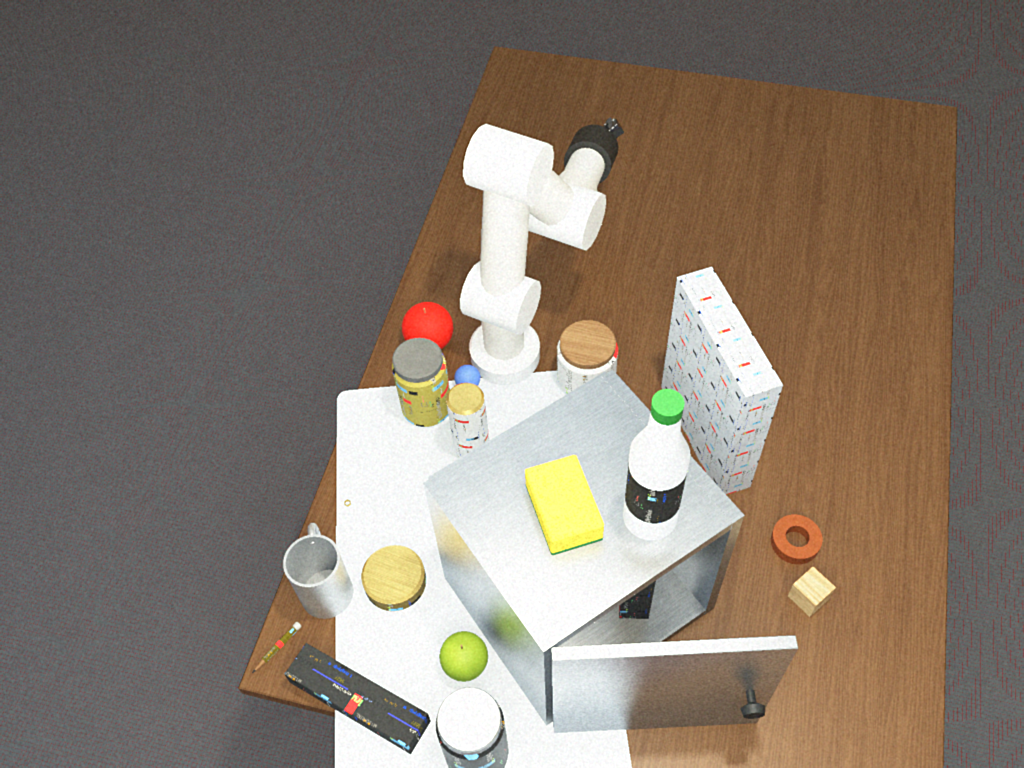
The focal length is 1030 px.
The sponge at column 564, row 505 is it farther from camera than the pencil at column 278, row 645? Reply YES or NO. NO
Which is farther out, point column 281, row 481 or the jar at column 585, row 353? point column 281, row 481
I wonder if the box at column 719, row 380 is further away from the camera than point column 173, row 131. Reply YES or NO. NO
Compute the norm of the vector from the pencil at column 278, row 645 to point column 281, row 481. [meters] 0.98
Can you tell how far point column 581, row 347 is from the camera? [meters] 1.50
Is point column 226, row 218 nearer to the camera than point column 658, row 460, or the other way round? point column 658, row 460
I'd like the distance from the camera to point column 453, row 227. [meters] 1.77
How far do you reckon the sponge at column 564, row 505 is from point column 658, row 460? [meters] 0.15
